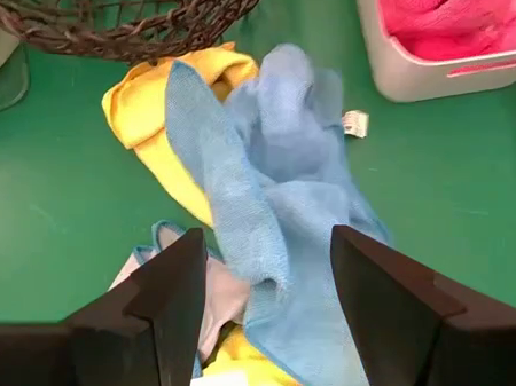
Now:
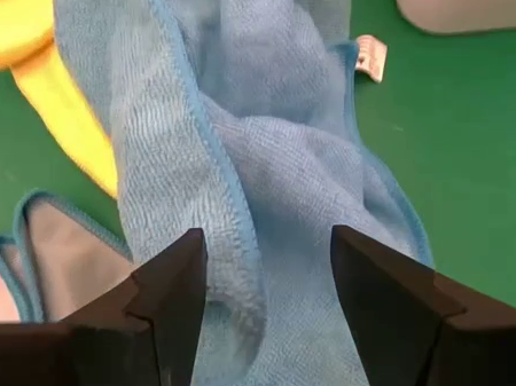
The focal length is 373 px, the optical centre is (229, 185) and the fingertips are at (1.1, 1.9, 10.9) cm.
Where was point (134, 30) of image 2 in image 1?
[214, 134]
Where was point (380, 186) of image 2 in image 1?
[359, 209]
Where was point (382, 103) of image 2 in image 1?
[366, 151]
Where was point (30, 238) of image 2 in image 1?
[160, 248]
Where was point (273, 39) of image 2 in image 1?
[292, 133]
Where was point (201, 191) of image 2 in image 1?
[258, 226]
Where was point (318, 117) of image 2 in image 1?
[323, 169]
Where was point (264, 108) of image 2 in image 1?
[289, 169]
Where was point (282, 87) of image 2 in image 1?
[299, 158]
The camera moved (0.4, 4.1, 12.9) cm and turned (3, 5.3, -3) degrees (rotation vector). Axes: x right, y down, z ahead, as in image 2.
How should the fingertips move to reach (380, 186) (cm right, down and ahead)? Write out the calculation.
In image 1: (359, 209)
Lens distortion: small
Without the rotation = (359, 209) rotated by (-3, -5.3, 3) degrees = (320, 234)
Parallax in x = 320 - 380 = -60 px
Pixels from centre = 320 - 229 = 91 px
Depth = (focal length * move right - pixels from centre * move ahead) / parallax = (373 * 0.4 - 91 * 12.9) / (-60) = (149.2 - 1173.9) / (-60) = -1024.7 / (-60) = 17.1 cm
Right of the camera = (x - centre x) * depth / focal length = (380 - 229) * 17.1 / 373 = 6.9 cm
Down from the camera = (y - centre y) * depth / focal length = (186 - 185) * 17.1 / 373 = 0.0 cm
From the fingertips = (right, down, depth) - fingertips = (6.9, 0.0, 17.1) - (1.1, 1.9, 10.9) = (5.8, -1.9, 6.2) cm
Between the fingers? no
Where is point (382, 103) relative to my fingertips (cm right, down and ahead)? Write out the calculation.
In image 1: (366, 151)
Lens distortion: small
Without the rotation = (366, 151) rotated by (-3, -5.3, 3) degrees = (329, 177)
Parallax in y = 177 - 103 = 74 px
Pixels from centre = 177 - 185 = -8 px
Depth = (focal length * move down - pixels from centre * move ahead) / parallax = (373 * 4.1 - (-8) * 12.9) / 74 = (1529.3 - (-103.2)) / 74 = 1632.5 / 74 = 22.1 cm
Right of the camera = (x - centre x) * depth / focal length = (382 - 229) * 22.1 / 373 = 9.1 cm
Down from the camera = (y - centre y) * depth / focal length = (103 - 185) * 22.1 / 373 = -4.9 cm
From the fingertips = (right, down, depth) - fingertips = (9.1, -4.9, 22.1) - (1.1, 1.9, 10.9) = (8.0, -6.8, 11.2) cm
Between the fingers? no
